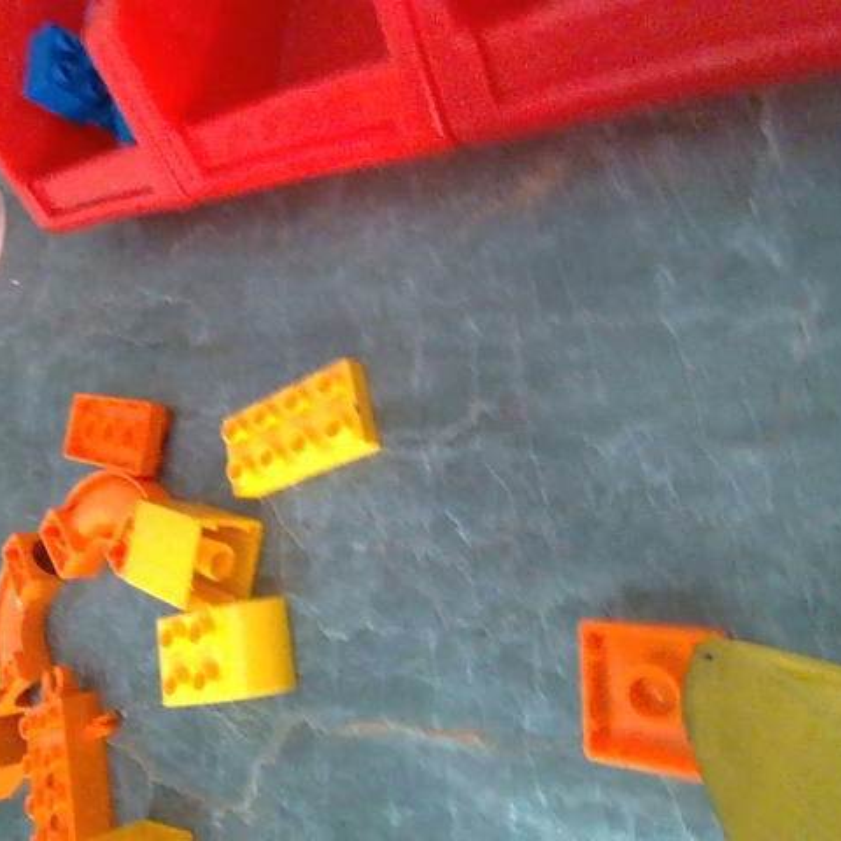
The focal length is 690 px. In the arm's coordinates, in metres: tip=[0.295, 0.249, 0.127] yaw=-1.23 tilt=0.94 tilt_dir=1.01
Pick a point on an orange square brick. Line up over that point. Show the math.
Orange square brick: at (633, 661)
Spot straight below the gripper: (600, 628)
Gap right in the image ≈ 0.007 m
Gap up in the image ≈ -0.008 m
Image right, in the arm's axes = (cos(yaw), sin(yaw)) = (cos(-1.23), sin(-1.23)) = (0.334, -0.942)
Image up, in the arm's axes = (-sin(yaw), cos(yaw)) = (0.942, 0.334)
Move = gap right · image right + gap up · image up = 0.007 · (0.334, -0.942) + (-0.008) · (0.942, 0.334) = (-0.005, -0.009) m
Goal = tip + move = (0.295, 0.249) + (-0.005, -0.009) = (0.290, 0.240) m
Length of the move = √((-0.005)² + (-0.009)²) = 0.010 m
Lined up before the move (within 0.02 m)? 0.010 < 0.02, so yes
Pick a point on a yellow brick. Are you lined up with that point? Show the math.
Yellow brick: at (309, 428)
Spot straight below the gripper: (600, 628)
Gap right in the image ≈ -0.096 m
Gap up in the image ≈ 0.064 m
Image right, in the arm's axes = (cos(yaw), sin(yaw)) = (cos(-1.23), sin(-1.23)) = (0.334, -0.942)
Image up, in the arm's axes = (-sin(yaw), cos(yaw)) = (0.942, 0.334)
Move = gap right · image right + gap up · image up = -0.096 · (0.334, -0.942) + 0.064 · (0.942, 0.334) = (0.028, 0.112) m
Goal = tip + move = (0.295, 0.249) + (0.028, 0.112) = (0.323, 0.361) m
Length of the move = √(0.028² + 0.112²) = 0.115 m
Lined up (within 0.02 m)? 0.115 ≥ 0.02, so no
